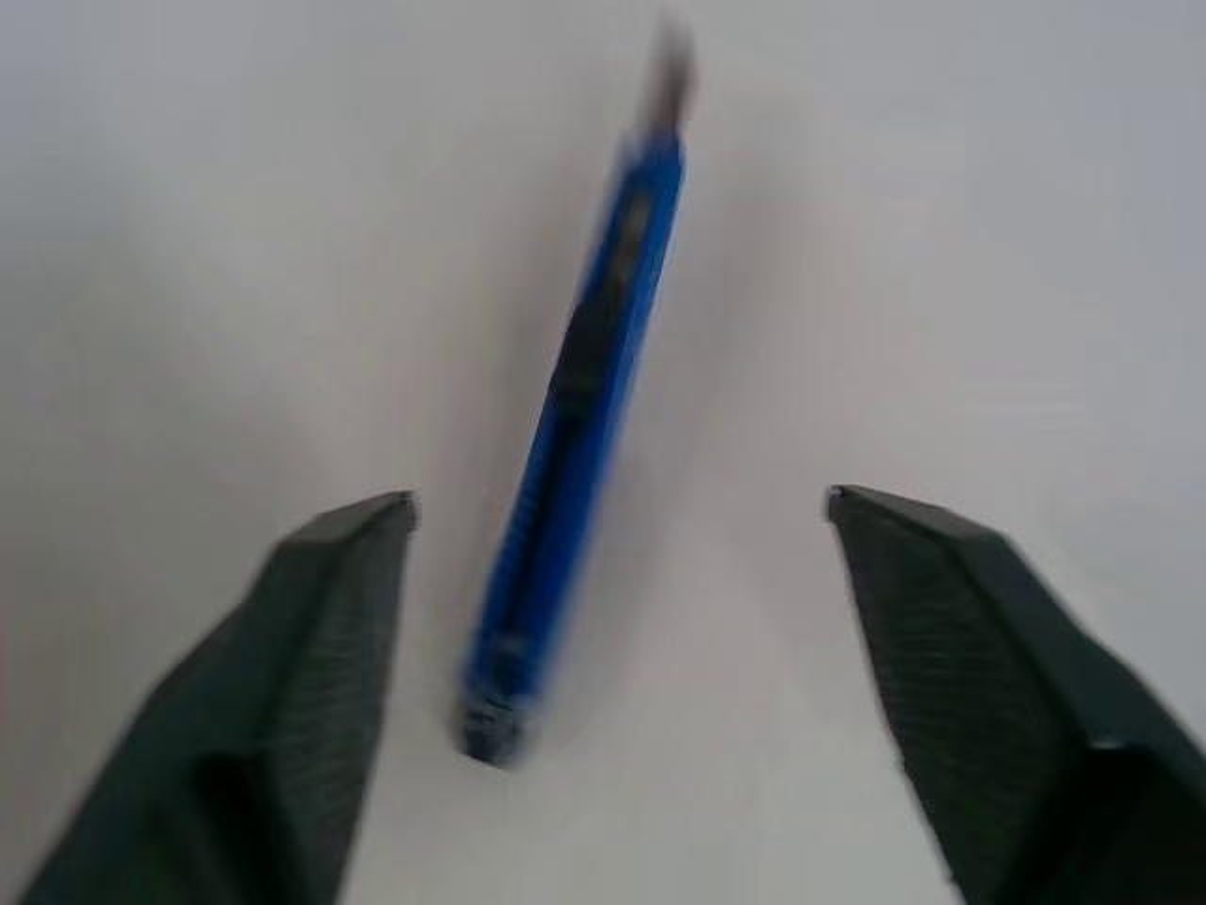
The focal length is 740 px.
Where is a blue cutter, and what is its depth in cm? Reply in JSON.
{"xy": [600, 347], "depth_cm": 13.1}
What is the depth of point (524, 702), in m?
0.117
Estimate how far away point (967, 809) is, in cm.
6.8
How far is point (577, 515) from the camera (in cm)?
12.4
